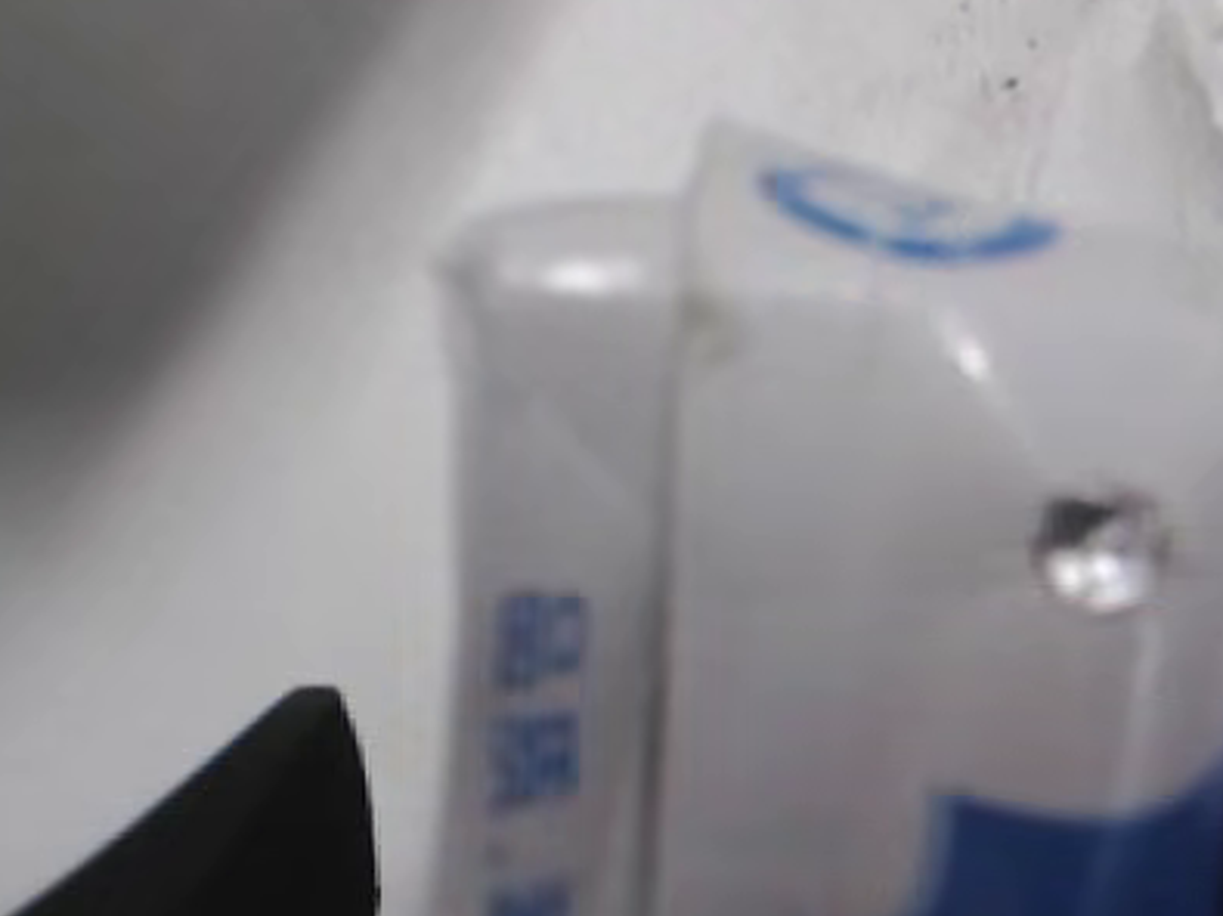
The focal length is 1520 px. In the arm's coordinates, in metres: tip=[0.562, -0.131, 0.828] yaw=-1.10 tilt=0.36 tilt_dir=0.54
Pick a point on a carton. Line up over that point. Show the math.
Carton: at (871, 827)
Going straight down, the gripper lands at: (768, 809)
Error right in the picture: about 0.005 m
Error up in the picture: about 0.015 m
Picture right, in the arm's axes = (cos(yaw), sin(yaw)) = (cos(-1.10), sin(-1.10)) = (0.454, -0.891)
Picture up, in the arm's axes = (-sin(yaw), cos(yaw)) = (0.891, 0.454)
Move = error right * picture right + error up * picture up = 0.005 * (0.454, -0.891) + 0.015 * (0.891, 0.454) = (0.016, 0.002) m
New position = tip + move = (0.562, -0.131) + (0.016, 0.002) = (0.578, -0.129) m
Length of the move = sqrt(0.016^2 + 0.002^2) = 0.016 m
Lined up already (within 0.02 m)? 0.016 < 0.02, so yes
